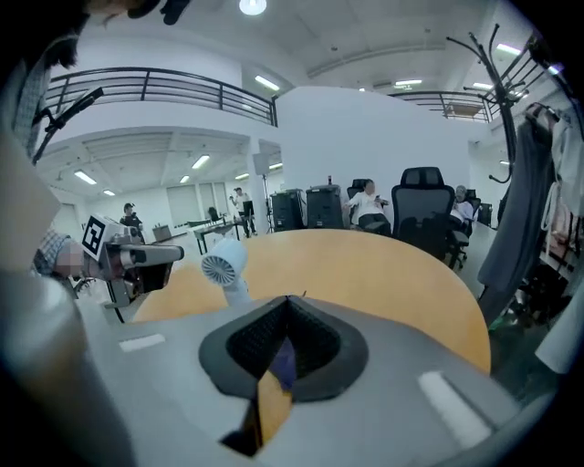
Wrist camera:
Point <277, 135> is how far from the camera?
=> approximately 2.73 m
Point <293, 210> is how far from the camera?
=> approximately 2.42 m
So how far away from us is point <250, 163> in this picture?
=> approximately 2.45 m
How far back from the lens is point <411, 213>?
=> approximately 0.84 m
